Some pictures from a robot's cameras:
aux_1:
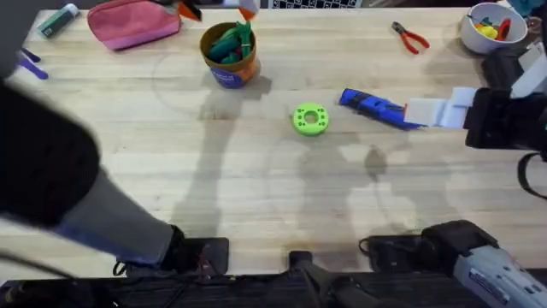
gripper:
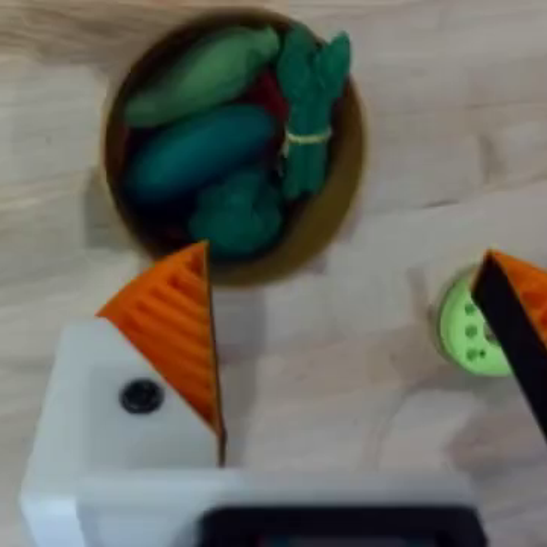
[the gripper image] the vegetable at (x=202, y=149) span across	1.4in
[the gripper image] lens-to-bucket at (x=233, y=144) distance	11.8in
